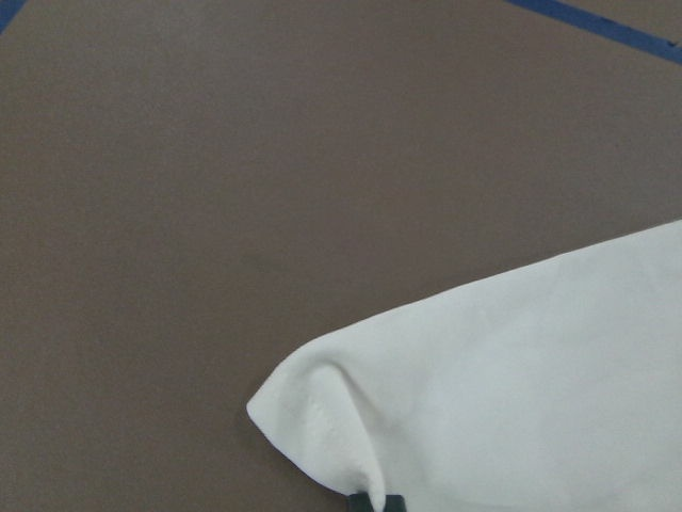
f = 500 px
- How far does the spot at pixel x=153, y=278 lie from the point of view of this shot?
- Somewhere near 0.182 m.
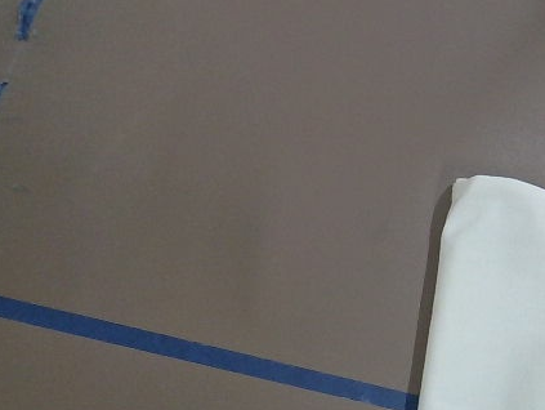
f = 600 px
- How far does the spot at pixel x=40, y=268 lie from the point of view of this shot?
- Somewhere near 0.312 m.
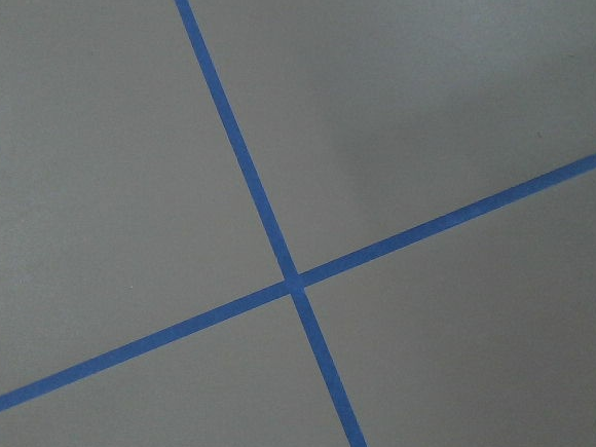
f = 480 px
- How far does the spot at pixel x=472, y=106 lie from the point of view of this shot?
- Somewhere near 0.356 m.
